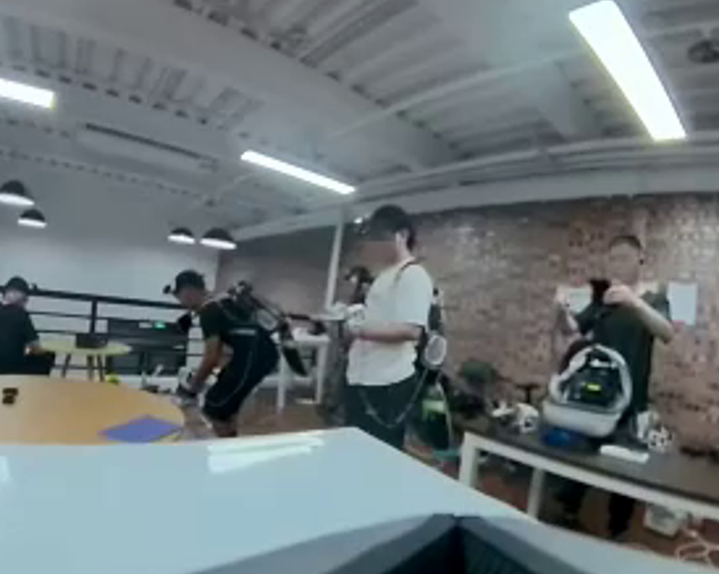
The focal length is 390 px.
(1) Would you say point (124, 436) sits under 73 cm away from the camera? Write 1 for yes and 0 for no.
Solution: 0
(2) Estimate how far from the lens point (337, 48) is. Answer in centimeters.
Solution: 264 cm
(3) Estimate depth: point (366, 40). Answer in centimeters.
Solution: 250 cm
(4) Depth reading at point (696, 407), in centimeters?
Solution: 199 cm
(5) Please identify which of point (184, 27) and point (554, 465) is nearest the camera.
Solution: point (554, 465)
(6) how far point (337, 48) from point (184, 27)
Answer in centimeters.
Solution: 102 cm
